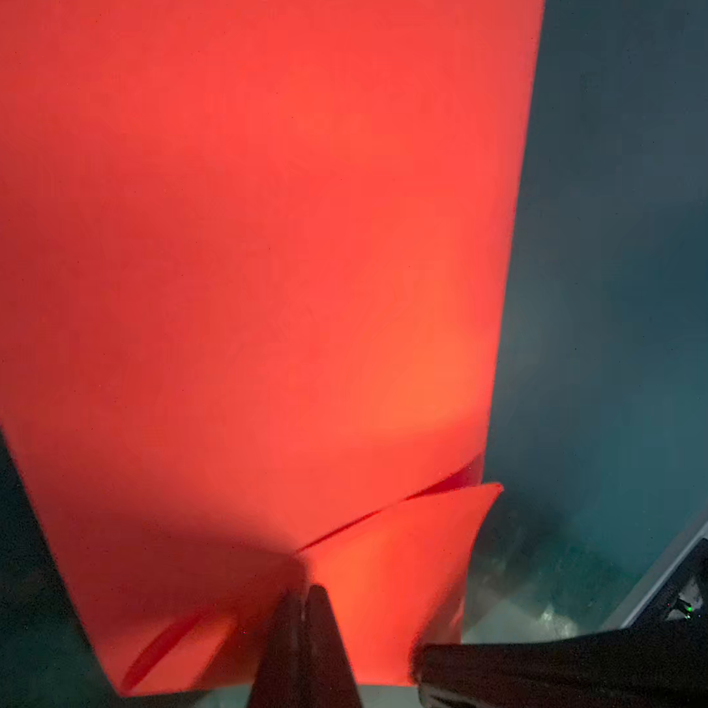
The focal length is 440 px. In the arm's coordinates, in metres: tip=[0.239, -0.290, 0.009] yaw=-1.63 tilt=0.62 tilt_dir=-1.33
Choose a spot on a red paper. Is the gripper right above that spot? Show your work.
Red paper: at (202, 130)
Spot straight below the gripper: (299, 579)
Error right in the picture ≈ -0.018 m
Error up in the picture ≈ 0.083 m
Picture right, in the arm's axes = (cos(yaw), sin(yaw)) = (cos(-1.63), sin(-1.63)) = (-0.059, -0.998)
Picture up, in the arm's axes = (-sin(yaw), cos(yaw)) = (0.998, -0.059)
Move = error right × picture right + error up × picture up = -0.018 × (-0.059, -0.998) + 0.083 × (0.998, -0.059) = (0.084, 0.013) m
Goal = tip + move = (0.239, -0.290) + (0.084, 0.013) = (0.323, -0.277) m
Length of the move = √(0.084² + 0.013²) = 0.085 m
Lined up (within 0.02 m)? 0.085 ≥ 0.02, so no
